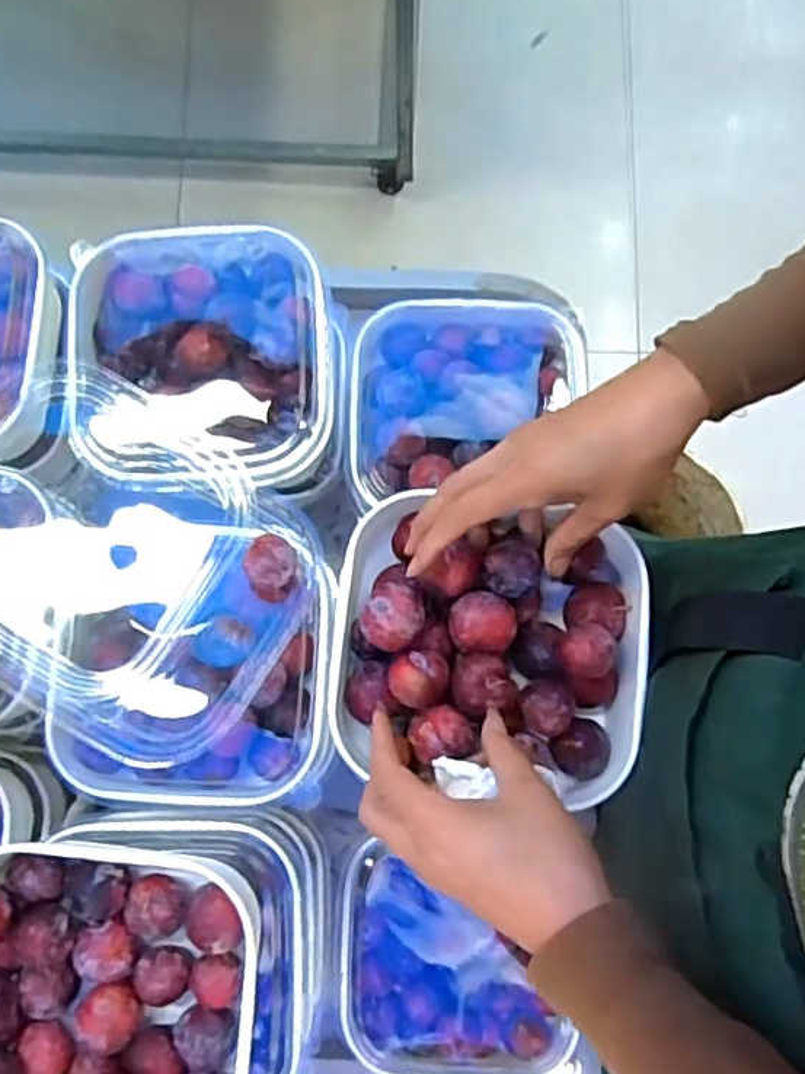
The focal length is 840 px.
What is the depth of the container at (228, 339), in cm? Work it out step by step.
Opposite edges: (66, 359), (340, 359)
True size ≈ 18.2 cm
Size in the image = 340 - 66 = 274 px
Depth = focal length * true size / size in the image = 840 * 18.2 / 274 = 55.8 cm
